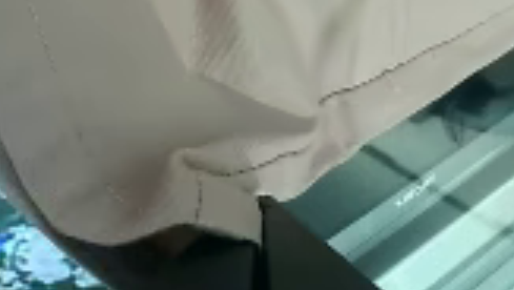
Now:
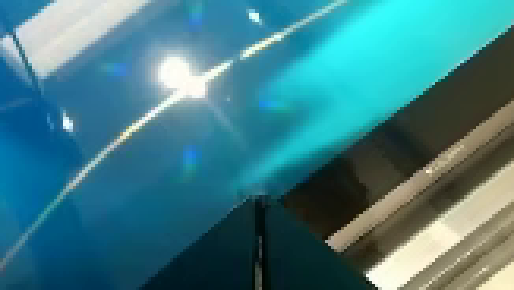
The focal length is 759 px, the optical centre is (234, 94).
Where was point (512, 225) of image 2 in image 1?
[464, 287]
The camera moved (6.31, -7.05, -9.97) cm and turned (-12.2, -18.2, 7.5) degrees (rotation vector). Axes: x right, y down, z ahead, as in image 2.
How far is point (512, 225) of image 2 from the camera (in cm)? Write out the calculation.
In image 1: (464, 287)
Lens distortion: small
With the camera's turn undone = (464, 287) rotated by (12.2, 18.2, -7.5) degrees = (772, 86)
Parallax in x = 772 - 512 = 260 px
Pixels from centre = 772 - 234 = 538 px
Depth = (focal length * move right - pixels from centre * move ahead) / parallax = (759 * 6.31 - 538 * (-9.97)) / 260 = (4789.29 - (-5363.86)) / 260 = 10153.15 / 260 = 39.1 cm
